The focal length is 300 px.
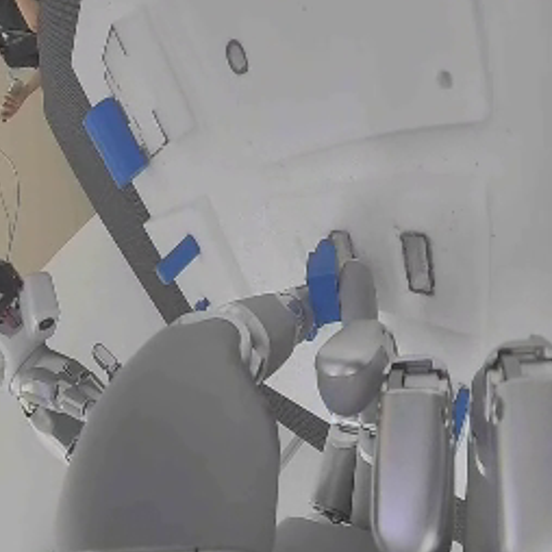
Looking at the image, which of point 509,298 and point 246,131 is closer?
point 509,298

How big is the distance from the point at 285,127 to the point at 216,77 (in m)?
0.04

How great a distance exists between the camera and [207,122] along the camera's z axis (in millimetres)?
162

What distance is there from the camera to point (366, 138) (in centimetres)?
10.2

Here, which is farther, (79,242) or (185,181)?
(79,242)

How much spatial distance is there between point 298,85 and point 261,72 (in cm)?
1.8

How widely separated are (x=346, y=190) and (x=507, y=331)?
7.9cm

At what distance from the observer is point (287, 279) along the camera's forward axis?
0.19 m

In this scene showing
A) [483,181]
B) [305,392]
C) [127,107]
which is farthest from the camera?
[305,392]

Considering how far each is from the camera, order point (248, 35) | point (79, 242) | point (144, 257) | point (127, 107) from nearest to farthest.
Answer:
point (248, 35)
point (127, 107)
point (144, 257)
point (79, 242)

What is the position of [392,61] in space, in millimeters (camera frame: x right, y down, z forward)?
(32, -52, 76)

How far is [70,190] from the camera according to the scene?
1141 mm

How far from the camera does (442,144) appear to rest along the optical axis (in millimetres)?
84

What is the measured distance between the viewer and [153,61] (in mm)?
152

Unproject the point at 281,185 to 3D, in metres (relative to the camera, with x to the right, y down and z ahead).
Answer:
(0.002, -0.037, 0.148)

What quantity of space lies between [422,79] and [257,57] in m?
0.06

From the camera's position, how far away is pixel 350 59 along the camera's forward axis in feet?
0.28

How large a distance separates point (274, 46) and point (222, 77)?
0.03 metres

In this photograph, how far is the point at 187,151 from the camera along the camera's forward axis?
19.3 centimetres

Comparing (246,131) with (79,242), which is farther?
(79,242)

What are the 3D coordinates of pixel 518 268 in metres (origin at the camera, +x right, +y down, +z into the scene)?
(0.082, -0.006, 0.080)

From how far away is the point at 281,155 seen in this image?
127 millimetres

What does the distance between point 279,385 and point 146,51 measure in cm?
28.9
